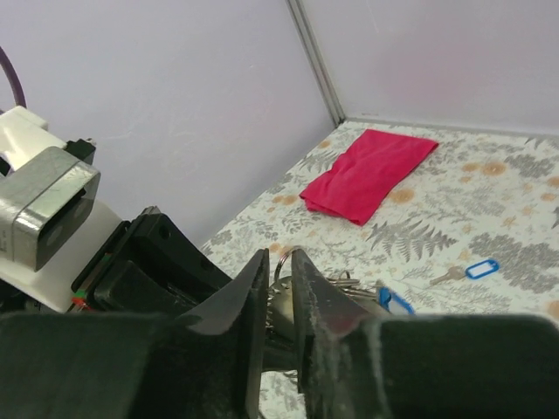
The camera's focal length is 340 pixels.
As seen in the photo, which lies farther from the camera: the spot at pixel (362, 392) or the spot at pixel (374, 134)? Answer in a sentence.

Looking at the spot at pixel (362, 392) and the spot at pixel (374, 134), the one further back is the spot at pixel (374, 134).

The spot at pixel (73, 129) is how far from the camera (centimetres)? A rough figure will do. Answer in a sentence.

Along the camera's viewing axis, the spot at pixel (73, 129) is 71 centimetres out.

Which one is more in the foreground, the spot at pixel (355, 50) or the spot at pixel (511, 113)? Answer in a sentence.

Weighing the spot at pixel (355, 50) against the spot at pixel (511, 113) for camera distance, the nearer is the spot at pixel (511, 113).

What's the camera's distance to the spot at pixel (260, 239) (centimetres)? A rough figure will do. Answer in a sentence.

In this image, the depth of the spot at pixel (260, 239) is roughly 79 centimetres.

